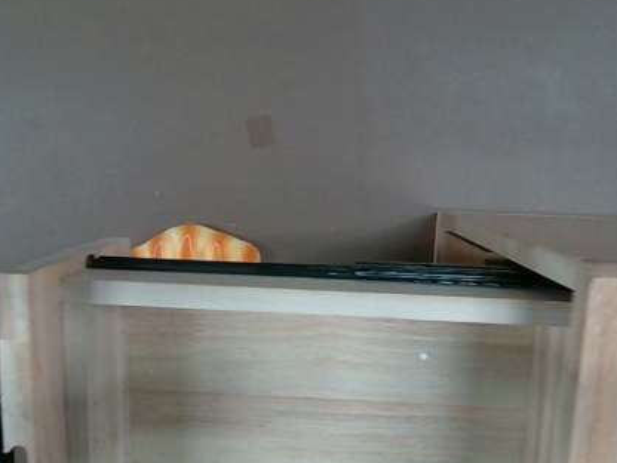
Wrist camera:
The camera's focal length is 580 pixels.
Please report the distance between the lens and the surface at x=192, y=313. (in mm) I'd say 362 mm.
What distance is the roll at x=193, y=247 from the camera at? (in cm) Maybe 53.8 cm.
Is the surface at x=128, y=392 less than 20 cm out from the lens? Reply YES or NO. NO
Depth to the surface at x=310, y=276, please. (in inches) Estimated at 12.5 in.
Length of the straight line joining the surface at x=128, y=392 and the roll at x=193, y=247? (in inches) About 7.7 in.
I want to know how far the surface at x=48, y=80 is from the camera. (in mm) 561 mm, roughly.
